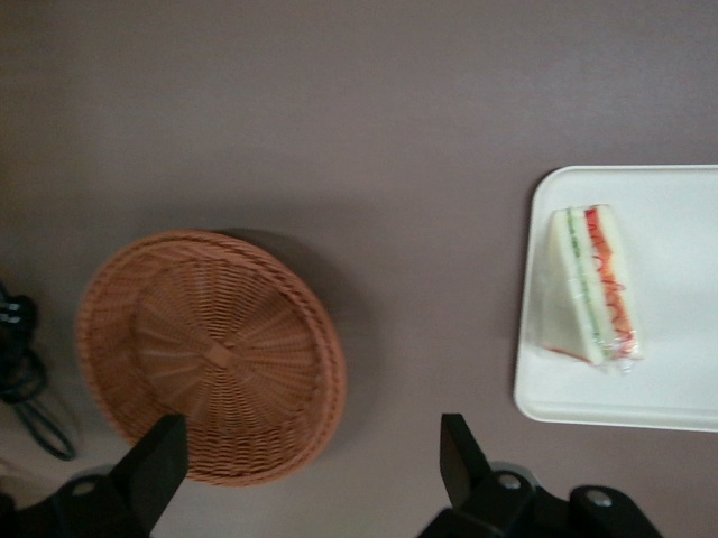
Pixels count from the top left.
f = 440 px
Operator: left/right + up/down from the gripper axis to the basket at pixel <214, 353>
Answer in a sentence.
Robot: You'd move 5.9 inches to the left and 3.5 inches down.
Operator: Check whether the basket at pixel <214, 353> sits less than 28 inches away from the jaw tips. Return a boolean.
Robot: true
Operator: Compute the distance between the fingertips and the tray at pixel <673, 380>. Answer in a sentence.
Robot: The tray at pixel <673, 380> is 17.1 inches away.
